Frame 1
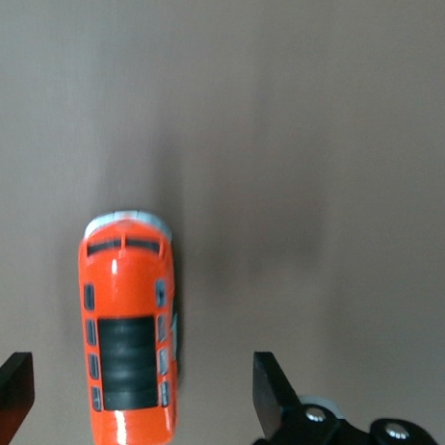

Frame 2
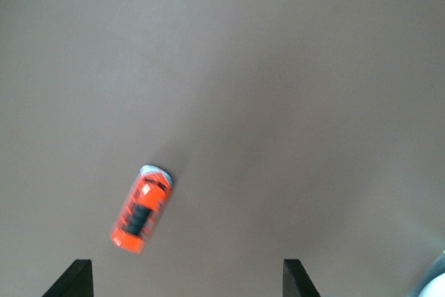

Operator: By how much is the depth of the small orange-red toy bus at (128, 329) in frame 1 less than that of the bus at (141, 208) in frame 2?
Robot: 27.5 cm
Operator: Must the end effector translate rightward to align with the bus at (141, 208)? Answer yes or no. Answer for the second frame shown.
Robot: no
